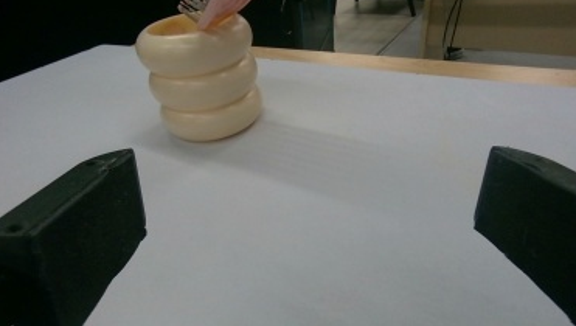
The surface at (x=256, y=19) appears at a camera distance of 1.501m.
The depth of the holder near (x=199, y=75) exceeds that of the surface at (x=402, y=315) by 0.119m.
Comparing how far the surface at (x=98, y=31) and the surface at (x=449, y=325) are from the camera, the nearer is the surface at (x=449, y=325).
